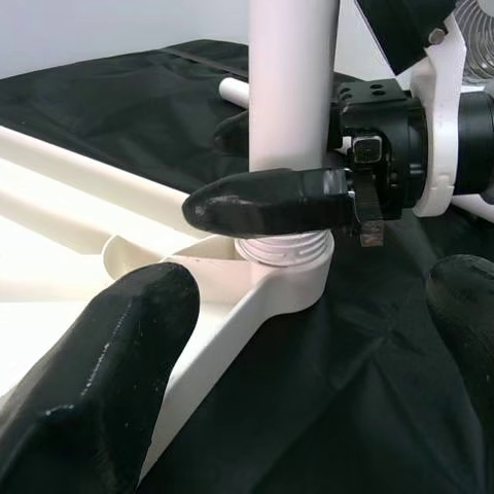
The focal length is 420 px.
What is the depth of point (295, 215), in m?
0.148
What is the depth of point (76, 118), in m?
0.402
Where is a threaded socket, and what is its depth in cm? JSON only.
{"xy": [283, 257], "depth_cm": 19.6}
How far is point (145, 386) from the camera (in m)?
0.071
